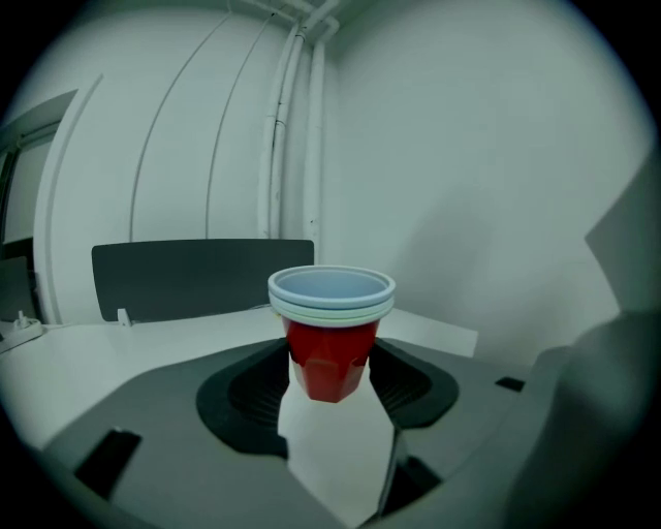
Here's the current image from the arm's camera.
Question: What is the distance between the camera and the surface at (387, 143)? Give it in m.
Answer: 0.600 metres

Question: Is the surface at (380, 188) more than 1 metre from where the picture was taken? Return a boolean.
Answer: false

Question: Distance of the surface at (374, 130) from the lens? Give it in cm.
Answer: 64.4 centimetres

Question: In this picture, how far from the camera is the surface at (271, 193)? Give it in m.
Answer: 0.565 metres

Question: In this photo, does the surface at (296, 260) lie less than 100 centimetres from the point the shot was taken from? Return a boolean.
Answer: true

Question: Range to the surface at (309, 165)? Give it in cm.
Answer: 65.1 centimetres

